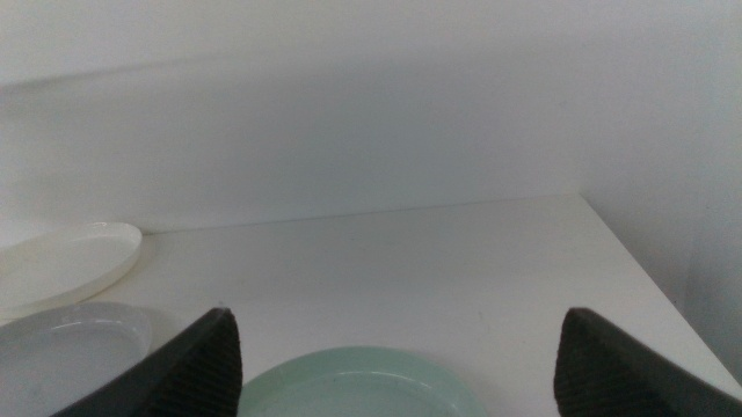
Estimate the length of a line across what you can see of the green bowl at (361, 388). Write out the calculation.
True size: about 14.9 cm
Opposite edges: (251, 381), (462, 381)
Size in pixels = 462 - 251 = 211 px
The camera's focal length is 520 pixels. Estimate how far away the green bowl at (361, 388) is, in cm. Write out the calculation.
Distance = focal length * true size / size in pixels = 520 * 14.9 / 211 = 36.7 cm
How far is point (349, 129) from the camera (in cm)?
61.9
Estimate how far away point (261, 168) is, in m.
0.64
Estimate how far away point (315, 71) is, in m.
0.59
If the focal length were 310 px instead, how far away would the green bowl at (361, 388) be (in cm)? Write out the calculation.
Distance = focal length * true size / size in pixels = 310 * 14.9 / 211 = 21.9 cm
